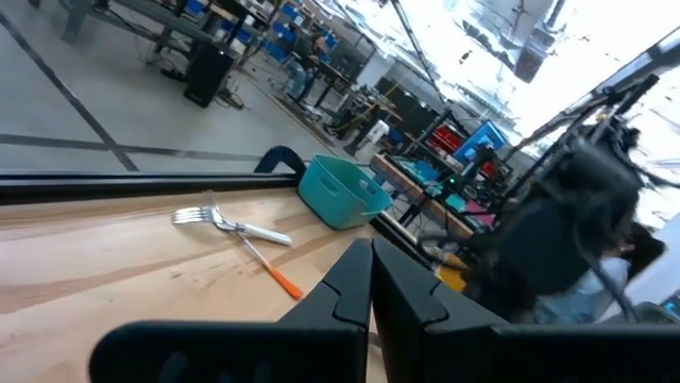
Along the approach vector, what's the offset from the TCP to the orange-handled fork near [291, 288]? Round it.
roughly 10in
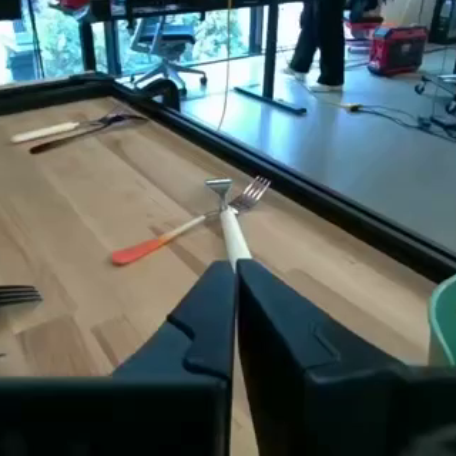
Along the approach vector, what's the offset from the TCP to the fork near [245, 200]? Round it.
roughly 13in
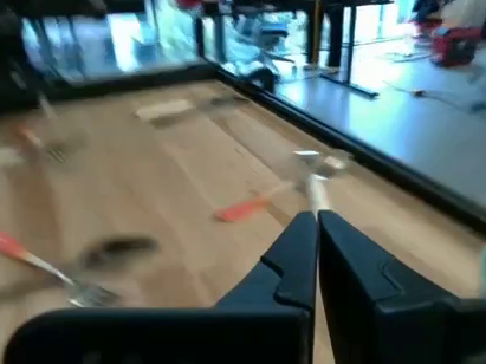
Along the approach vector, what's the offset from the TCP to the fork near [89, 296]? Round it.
roughly 5in
